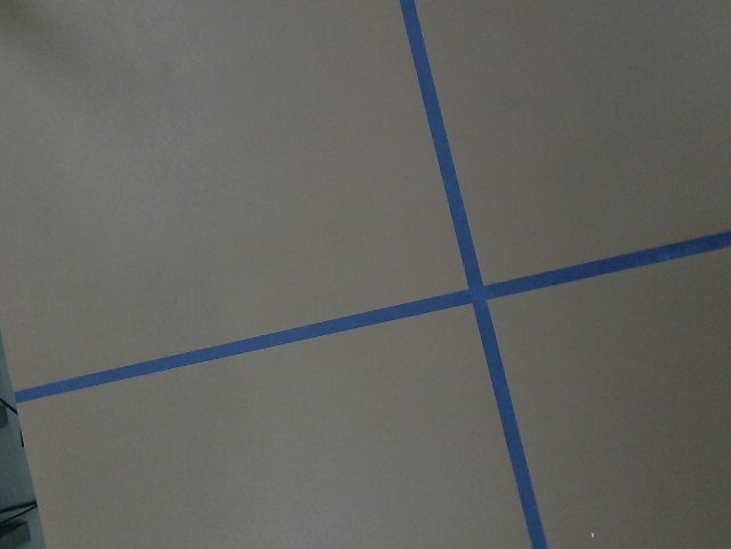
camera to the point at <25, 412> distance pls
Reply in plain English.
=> About 44 cm from the camera.
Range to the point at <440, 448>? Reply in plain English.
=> 37 cm, roughly.
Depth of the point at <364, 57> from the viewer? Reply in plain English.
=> Depth: 38 cm.
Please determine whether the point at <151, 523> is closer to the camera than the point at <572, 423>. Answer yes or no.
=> no
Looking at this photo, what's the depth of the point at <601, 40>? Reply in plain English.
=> Around 35 cm.
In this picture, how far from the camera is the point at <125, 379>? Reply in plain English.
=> The point at <125, 379> sits about 43 cm away.
